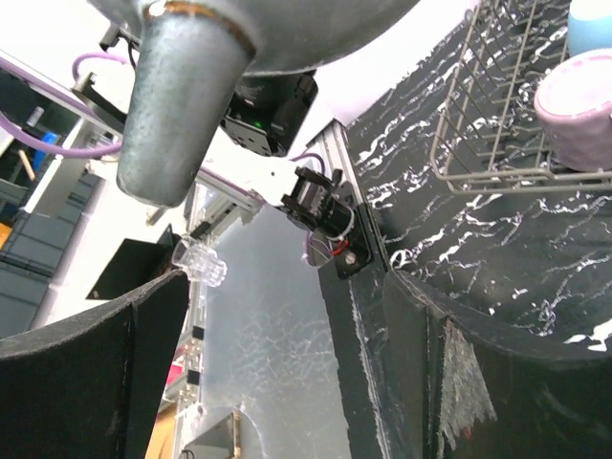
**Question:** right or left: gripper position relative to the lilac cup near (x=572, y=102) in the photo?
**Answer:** Left.

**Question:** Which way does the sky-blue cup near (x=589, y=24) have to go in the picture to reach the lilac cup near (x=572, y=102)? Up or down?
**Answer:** Down.

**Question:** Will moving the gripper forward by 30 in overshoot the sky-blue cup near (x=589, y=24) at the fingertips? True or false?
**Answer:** True.

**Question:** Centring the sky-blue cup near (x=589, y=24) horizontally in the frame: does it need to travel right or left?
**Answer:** Left.

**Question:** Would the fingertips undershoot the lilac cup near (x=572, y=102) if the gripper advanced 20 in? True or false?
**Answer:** False.

